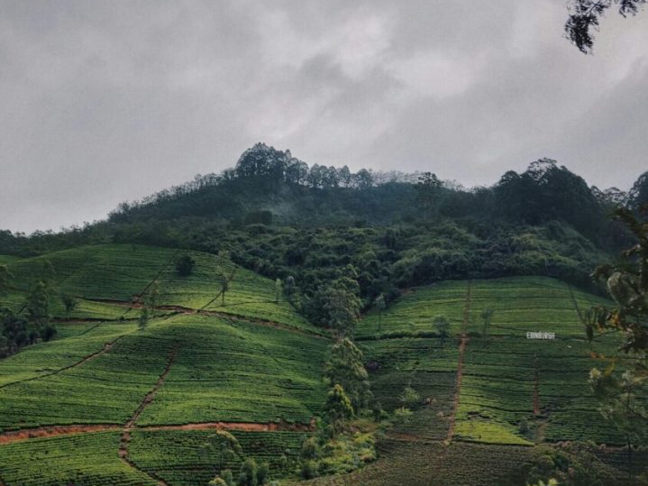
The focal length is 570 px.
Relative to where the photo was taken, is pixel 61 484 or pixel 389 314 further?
pixel 389 314

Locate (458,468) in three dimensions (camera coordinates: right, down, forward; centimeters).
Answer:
(824, 1394, 3536)

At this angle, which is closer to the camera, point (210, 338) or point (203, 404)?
point (203, 404)

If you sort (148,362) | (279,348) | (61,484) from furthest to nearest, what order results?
1. (279,348)
2. (148,362)
3. (61,484)

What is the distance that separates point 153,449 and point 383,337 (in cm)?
3696

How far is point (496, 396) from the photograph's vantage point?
168 ft

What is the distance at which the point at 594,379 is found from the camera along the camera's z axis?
18.4 m

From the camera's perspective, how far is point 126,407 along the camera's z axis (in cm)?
4217

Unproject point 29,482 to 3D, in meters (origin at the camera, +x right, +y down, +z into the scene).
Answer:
(-15.99, 13.03, 29.60)

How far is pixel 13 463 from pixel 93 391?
12.4m

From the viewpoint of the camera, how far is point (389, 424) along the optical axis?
157 feet

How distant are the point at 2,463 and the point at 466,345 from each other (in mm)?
46450

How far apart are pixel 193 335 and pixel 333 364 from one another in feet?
49.0

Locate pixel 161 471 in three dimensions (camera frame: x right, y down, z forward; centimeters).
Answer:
(-1000, 1407, 3413)

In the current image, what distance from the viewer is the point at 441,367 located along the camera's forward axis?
5782 cm

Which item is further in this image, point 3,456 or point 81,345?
point 81,345

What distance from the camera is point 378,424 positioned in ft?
159

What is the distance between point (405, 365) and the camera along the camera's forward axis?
5982 centimetres

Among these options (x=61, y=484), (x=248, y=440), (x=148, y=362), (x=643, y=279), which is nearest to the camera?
(x=643, y=279)

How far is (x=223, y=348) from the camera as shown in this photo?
56.3m

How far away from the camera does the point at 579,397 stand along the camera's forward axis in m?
49.5

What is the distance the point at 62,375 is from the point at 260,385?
1677 centimetres

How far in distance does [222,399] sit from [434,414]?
58.5ft
